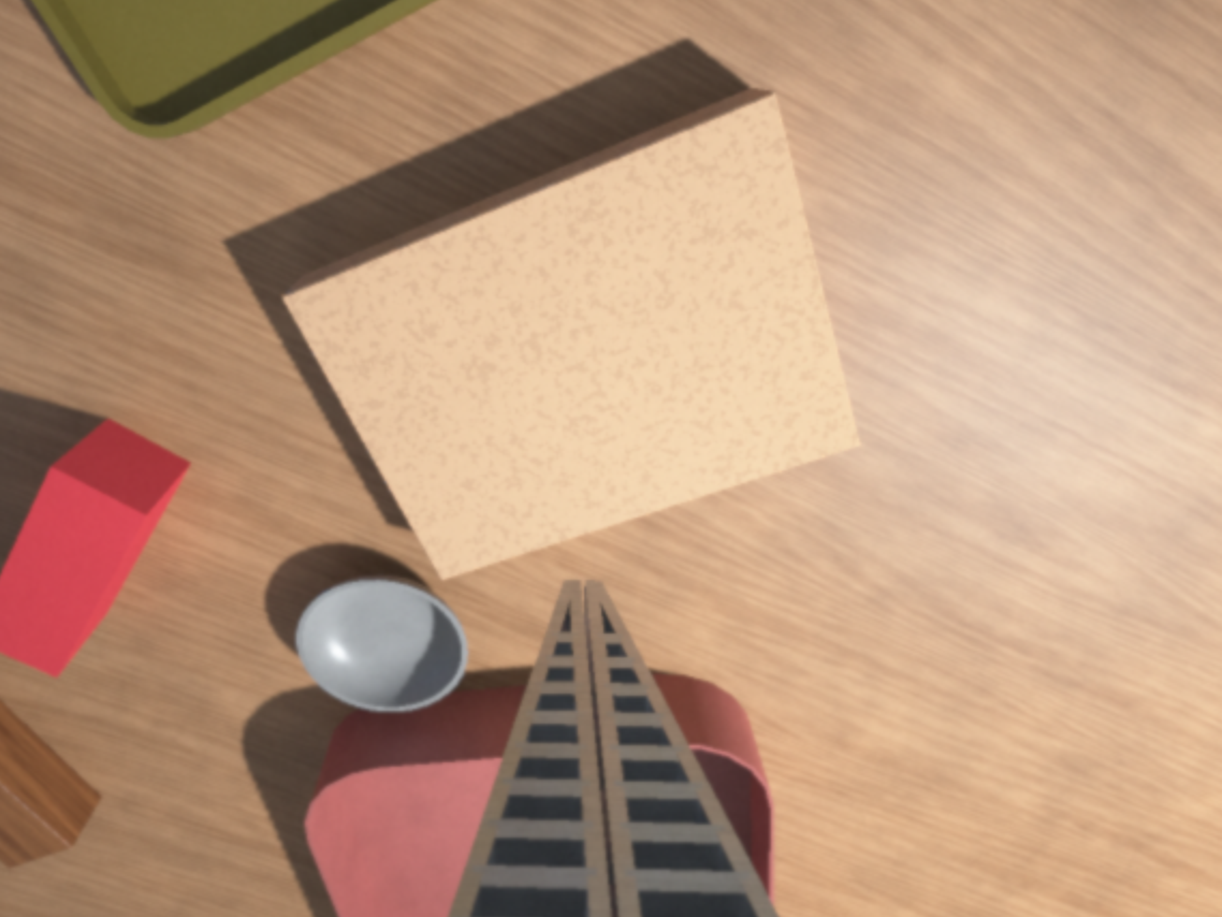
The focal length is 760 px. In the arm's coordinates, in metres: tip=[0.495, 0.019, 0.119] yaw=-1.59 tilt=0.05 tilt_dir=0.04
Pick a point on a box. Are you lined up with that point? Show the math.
Box: pixel (589, 340)
Going straight down, the gripper lands at: (563, 313)
Error right in the image ~ 0.011 m
Error up in the image ~ -0.011 m
Image right, in the arm's axes = (cos(yaw), sin(yaw)) = (cos(-1.59), sin(-1.59)) = (-0.019, -1.000)
Image up, in the arm's axes = (-sin(yaw), cos(yaw)) = (1.000, -0.019)
Move = error right * image right + error up * image up = 0.011 * (-0.019, -1.000) + (-0.011) * (1.000, -0.019) = (-0.011, -0.011) m
Goal = tip + move = (0.495, 0.019) + (-0.011, -0.011) = (0.484, 0.008) m
Length of the move = sqrt((-0.011)**2 + (-0.011)**2) = 0.016 m
Lined up (within 0.02 m)? 0.016 < 0.02, so yes
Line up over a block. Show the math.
Block: pixel (78, 546)
Going straight down, the gripper lands at: (563, 313)
Error right in the image ~ -0.218 m
Error up in the image ~ -0.112 m
Image right, in the arm's axes = (cos(yaw), sin(yaw)) = (cos(-1.59), sin(-1.59)) = (-0.019, -1.000)
Image up, in the arm's axes = (-sin(yaw), cos(yaw)) = (1.000, -0.019)
Move = error right * image right + error up * image up = -0.218 * (-0.019, -1.000) + (-0.112) * (1.000, -0.019) = (-0.108, 0.220) m
Goal = tip + move = (0.495, 0.019) + (-0.108, 0.220) = (0.387, 0.239) m
Length of the move = sqrt((-0.108)**2 + 0.220**2) = 0.245 m
Lined up to begin with (within 0.02 m)? 0.245 >= 0.02, so no
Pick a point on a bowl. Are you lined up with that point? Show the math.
Bowl: pixel (383, 643)
Going straight down, the gripper lands at: (563, 313)
Error right in the image ~ -0.093 m
Error up in the image ~ -0.206 m
Image right, in the arm's axes = (cos(yaw), sin(yaw)) = (cos(-1.59), sin(-1.59)) = (-0.019, -1.000)
Image up, in the arm's axes = (-sin(yaw), cos(yaw)) = (1.000, -0.019)
Move = error right * image right + error up * image up = -0.093 * (-0.019, -1.000) + (-0.206) * (1.000, -0.019) = (-0.204, 0.097) m
Goal = tip + move = (0.495, 0.019) + (-0.204, 0.097) = (0.291, 0.116) m
Length of the move = sqrt((-0.204)**2 + 0.097**2) = 0.226 m
Lined up (within 0.02 m)? 0.226 >= 0.02, so no
